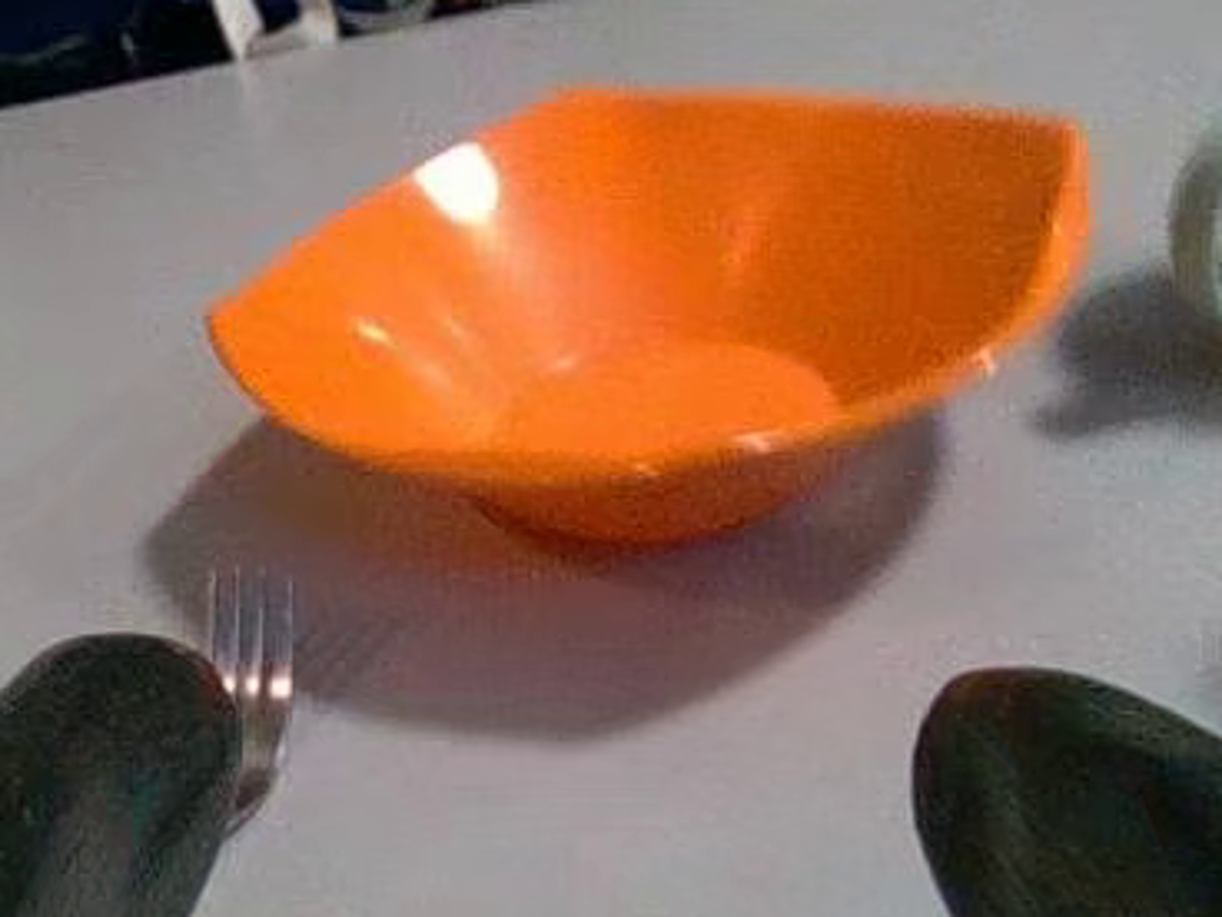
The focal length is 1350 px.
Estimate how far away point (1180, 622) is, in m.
0.271
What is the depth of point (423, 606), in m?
0.318
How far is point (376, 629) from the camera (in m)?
0.315
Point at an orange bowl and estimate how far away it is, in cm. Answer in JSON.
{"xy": [672, 297], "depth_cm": 38.0}
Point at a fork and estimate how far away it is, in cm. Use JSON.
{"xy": [254, 656], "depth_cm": 29.7}
